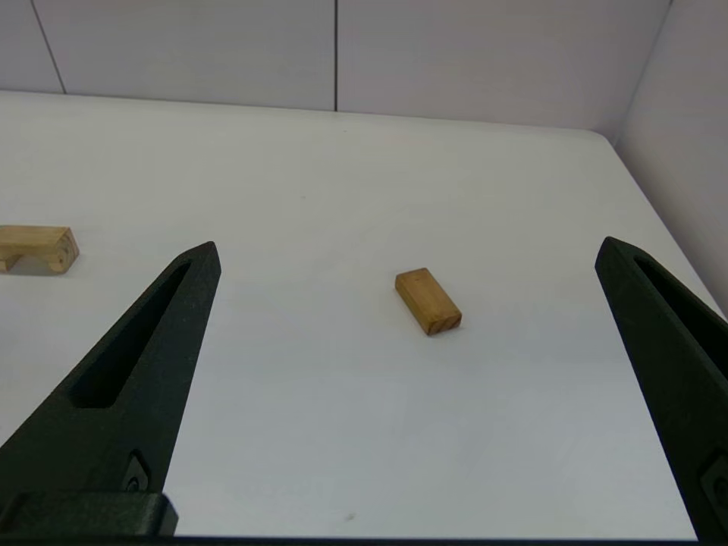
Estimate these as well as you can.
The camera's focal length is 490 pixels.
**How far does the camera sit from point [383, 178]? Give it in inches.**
I'd say 21.5 inches.

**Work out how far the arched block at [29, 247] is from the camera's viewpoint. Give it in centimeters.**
About 38.1 centimeters from the camera.

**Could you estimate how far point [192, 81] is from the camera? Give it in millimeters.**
I'd estimate 622 millimeters.

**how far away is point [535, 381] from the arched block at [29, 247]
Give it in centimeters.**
39.4 centimeters or so.

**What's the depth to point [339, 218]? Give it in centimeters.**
About 47.9 centimeters from the camera.

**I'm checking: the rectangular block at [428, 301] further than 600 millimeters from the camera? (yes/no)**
no

